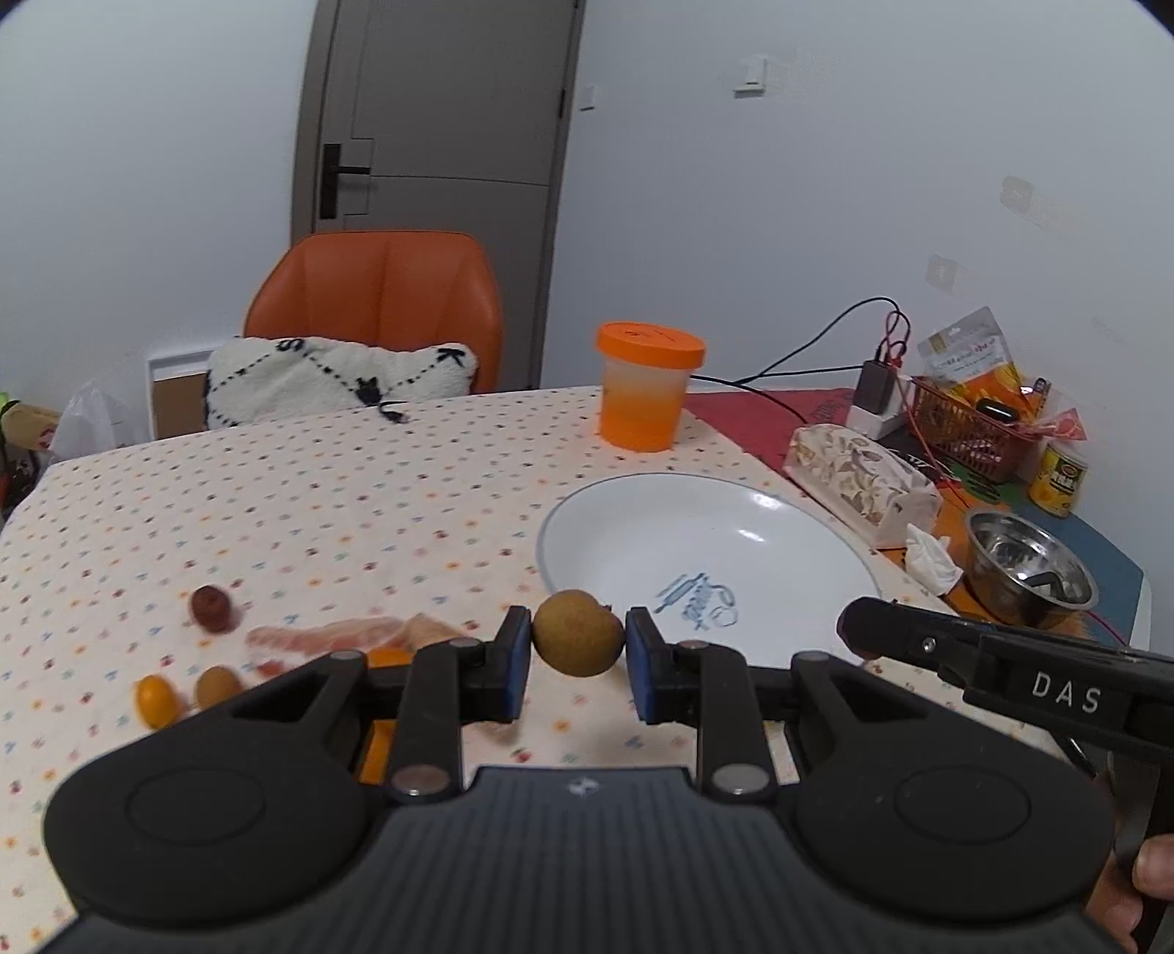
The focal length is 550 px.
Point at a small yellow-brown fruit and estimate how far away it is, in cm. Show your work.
Position in the image: (577, 634)
Endpoints: (551, 666), (600, 605)
Size in pixels = √((600 - 551)² + (666 - 605)²) = 78 px
Physical size ≈ 2.2 cm
Depth = focal length · physical size / size in pixels = 550 · 2.2 / 78 = 15.5 cm
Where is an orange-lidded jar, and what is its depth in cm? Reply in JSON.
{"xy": [650, 362], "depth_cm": 46.0}
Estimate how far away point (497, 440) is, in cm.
49.3
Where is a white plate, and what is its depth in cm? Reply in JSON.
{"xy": [727, 564], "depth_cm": 35.3}
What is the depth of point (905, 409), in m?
0.686
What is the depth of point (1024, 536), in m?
0.374
